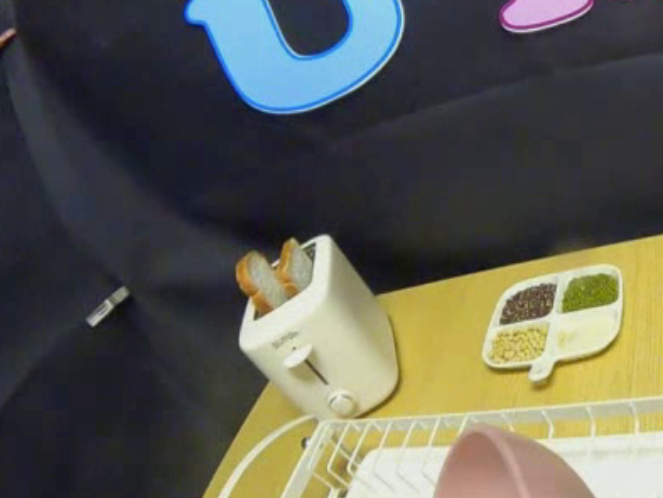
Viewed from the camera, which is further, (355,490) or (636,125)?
(636,125)

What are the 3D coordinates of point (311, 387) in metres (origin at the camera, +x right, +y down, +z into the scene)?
(-0.028, 0.163, 0.585)

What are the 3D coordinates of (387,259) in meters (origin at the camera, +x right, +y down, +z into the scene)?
(0.085, 0.018, 0.833)

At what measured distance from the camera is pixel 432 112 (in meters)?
0.69

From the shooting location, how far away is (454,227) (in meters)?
0.76

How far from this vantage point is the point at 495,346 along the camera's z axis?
21.80 inches

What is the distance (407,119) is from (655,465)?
0.55m

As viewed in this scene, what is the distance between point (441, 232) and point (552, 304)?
24.7cm

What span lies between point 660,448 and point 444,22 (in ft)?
1.91

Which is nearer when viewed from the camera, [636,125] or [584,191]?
[636,125]

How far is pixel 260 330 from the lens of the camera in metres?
0.57

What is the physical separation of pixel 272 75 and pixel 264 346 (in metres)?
0.42

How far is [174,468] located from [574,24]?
1043 millimetres

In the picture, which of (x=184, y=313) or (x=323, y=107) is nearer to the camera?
(x=323, y=107)

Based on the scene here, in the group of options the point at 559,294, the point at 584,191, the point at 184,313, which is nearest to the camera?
the point at 559,294

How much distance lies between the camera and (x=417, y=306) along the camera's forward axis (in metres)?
0.76

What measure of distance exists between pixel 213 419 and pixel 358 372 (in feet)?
2.08

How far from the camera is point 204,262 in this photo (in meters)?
0.98

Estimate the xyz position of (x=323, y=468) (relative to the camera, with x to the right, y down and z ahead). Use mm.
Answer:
(-26, 252, 546)

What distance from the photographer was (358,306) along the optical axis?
0.63m

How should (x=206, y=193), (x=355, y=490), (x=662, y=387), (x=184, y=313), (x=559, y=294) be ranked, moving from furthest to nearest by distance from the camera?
(x=184, y=313) → (x=206, y=193) → (x=559, y=294) → (x=355, y=490) → (x=662, y=387)

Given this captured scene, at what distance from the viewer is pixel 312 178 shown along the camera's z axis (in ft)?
2.65

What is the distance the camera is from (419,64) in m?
0.66
